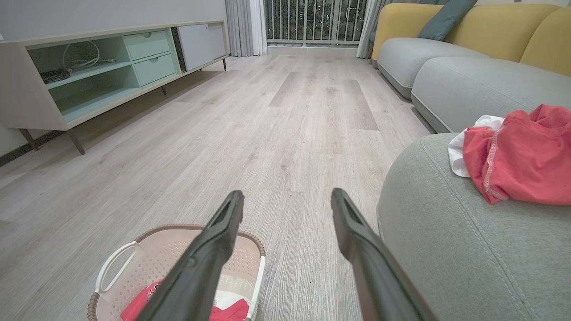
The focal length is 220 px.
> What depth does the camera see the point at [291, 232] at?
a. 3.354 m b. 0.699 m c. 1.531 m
b
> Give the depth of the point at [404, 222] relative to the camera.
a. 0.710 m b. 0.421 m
b
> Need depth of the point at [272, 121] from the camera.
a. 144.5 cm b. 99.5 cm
a
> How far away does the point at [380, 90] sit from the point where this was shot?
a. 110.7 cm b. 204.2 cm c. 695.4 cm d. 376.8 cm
b
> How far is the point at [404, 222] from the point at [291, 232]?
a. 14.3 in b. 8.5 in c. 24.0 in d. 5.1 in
a
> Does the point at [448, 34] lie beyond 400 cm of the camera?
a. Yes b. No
b
